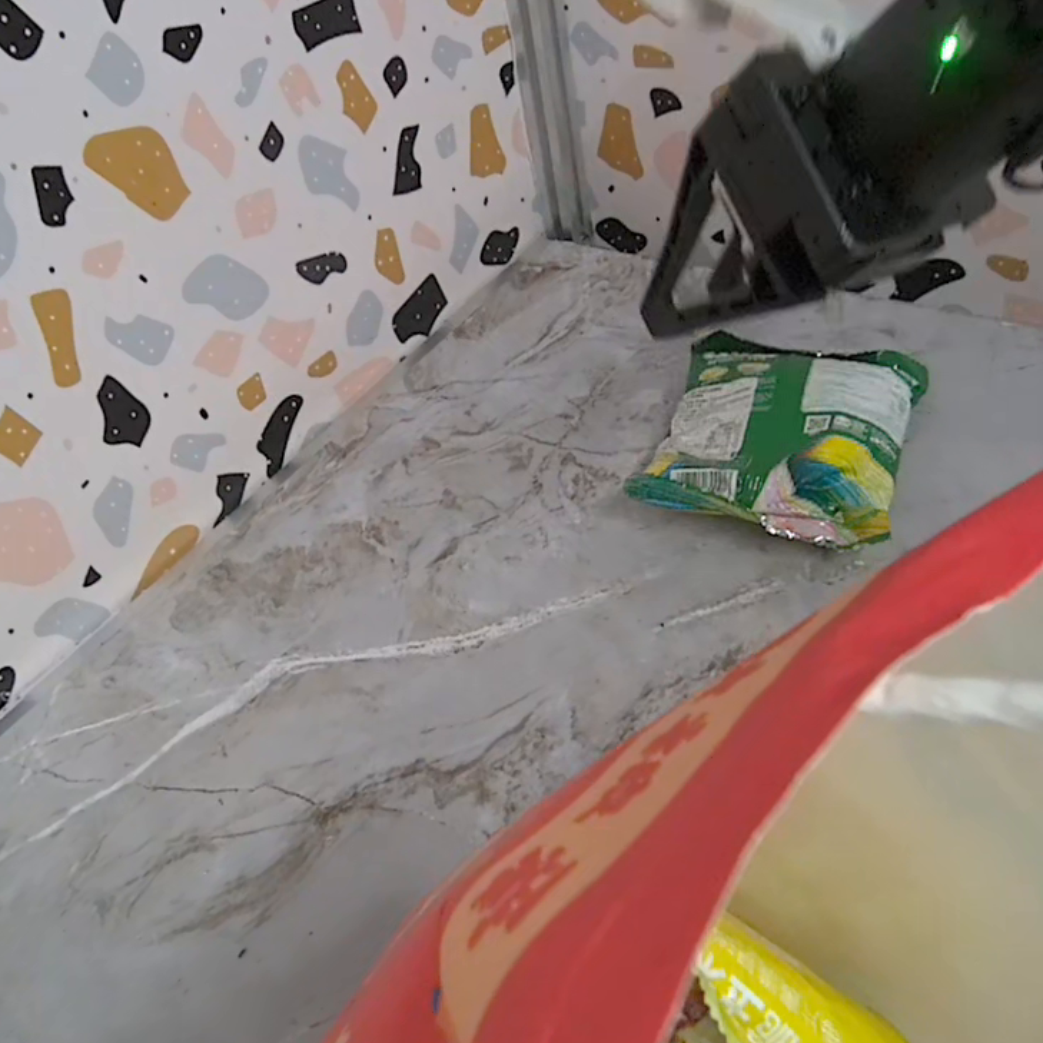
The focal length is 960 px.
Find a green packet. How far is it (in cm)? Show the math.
Pixel: (783, 444)
Edge pixels: (678, 404), (899, 459)
Span in pixels = sqrt((899 - 678)**2 + (459 - 404)**2) = 228 px
True span ~ 12.1 cm
Depth = focal length * true span / span in pixels = 960 * 12.1 / 228 = 50.9 cm
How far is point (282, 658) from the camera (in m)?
0.513
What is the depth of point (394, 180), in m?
0.670
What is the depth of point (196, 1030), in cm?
38.4
